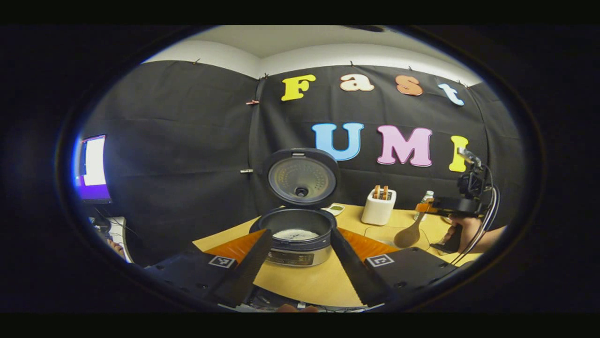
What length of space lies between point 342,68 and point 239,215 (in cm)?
149.8

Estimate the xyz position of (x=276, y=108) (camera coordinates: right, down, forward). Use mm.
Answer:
(-184, -541, 1003)

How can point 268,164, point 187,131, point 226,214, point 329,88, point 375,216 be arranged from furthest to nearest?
point 226,214 → point 329,88 → point 187,131 → point 375,216 → point 268,164

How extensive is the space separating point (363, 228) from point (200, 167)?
1017 millimetres

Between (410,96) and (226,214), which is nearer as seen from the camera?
(410,96)

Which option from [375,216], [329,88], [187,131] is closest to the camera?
[375,216]

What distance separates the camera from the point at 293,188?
0.498 meters

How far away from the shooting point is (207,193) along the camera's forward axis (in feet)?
2.852

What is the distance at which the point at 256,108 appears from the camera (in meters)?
1.058

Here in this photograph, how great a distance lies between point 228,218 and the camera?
1.018 m

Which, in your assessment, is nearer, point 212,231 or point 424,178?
point 424,178

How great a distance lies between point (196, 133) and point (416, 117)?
55.28 inches

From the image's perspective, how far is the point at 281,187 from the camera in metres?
0.504

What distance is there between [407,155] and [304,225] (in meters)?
0.762

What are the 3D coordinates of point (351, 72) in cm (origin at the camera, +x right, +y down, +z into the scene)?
(34.6, -77.7, 75.5)

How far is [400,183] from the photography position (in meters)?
0.791

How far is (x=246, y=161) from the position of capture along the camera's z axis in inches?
44.64

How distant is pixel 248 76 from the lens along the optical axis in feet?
3.161

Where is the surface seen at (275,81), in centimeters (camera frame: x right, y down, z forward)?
(-20.1, -82.0, 96.8)

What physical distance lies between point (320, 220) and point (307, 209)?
64 mm

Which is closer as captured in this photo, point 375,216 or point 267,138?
point 375,216

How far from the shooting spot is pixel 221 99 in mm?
841

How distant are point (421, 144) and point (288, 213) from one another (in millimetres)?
889
